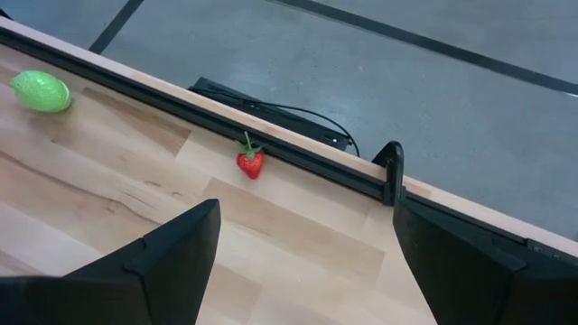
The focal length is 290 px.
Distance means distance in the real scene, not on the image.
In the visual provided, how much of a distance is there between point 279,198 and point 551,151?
1569 mm

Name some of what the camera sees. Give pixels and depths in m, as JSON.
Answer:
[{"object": "small strawberry", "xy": [251, 162], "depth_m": 0.341}]

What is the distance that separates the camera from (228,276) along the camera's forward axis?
32.4 centimetres

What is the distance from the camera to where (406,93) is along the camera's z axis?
1444mm

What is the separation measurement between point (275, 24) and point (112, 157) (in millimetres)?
1422

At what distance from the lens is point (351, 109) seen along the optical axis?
139.9 cm

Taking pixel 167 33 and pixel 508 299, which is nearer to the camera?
pixel 508 299

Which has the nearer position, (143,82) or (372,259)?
(372,259)

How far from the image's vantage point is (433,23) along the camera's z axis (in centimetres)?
162.0

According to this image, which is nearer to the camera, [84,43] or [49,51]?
[49,51]

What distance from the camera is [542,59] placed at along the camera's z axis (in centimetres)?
153.3

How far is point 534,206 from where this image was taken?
1240mm

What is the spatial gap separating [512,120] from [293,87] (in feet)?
3.487

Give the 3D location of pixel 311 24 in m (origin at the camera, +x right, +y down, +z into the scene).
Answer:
(0.123, -0.747, 1.588)

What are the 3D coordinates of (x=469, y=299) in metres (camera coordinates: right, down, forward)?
(0.044, 0.033, 0.071)

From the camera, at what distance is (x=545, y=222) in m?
1.214

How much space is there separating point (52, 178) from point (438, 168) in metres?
1.341

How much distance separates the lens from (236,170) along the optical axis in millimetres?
366
